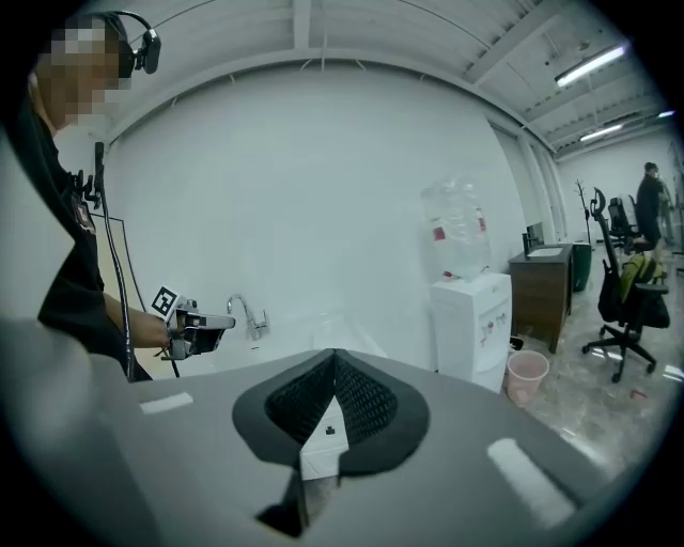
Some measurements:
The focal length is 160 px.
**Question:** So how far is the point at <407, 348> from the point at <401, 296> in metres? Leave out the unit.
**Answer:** 0.38

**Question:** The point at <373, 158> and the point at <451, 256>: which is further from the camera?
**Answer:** point at <373, 158>

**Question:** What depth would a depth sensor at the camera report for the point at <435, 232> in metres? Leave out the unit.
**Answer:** 0.72

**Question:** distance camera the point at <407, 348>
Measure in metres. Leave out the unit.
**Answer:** 0.98

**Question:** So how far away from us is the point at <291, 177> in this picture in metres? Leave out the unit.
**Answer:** 0.85

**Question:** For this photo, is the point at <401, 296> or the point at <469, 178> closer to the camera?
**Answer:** point at <469, 178>

